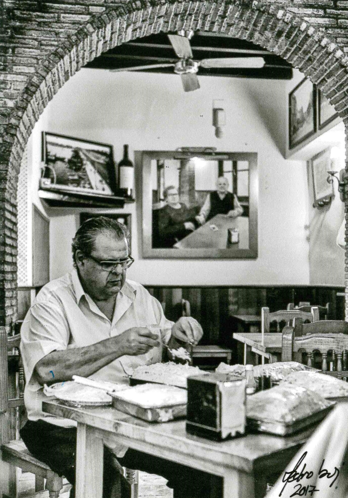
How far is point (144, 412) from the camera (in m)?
1.325
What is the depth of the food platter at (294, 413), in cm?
125.6
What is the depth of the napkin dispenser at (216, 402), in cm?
116.0
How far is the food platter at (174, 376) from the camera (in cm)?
171.0
